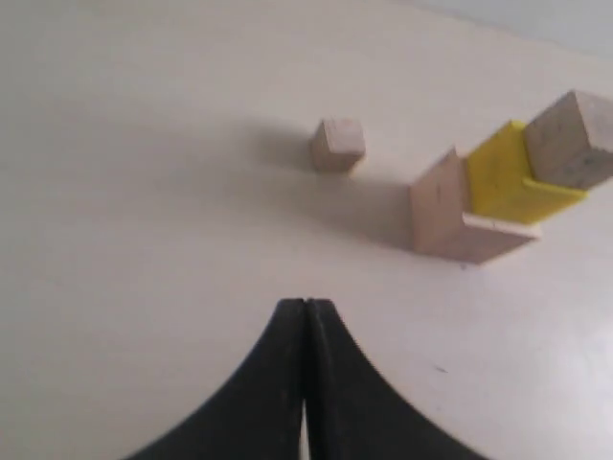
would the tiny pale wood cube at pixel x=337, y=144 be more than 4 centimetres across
yes
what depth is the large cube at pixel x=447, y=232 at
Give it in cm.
approximately 40.7 centimetres
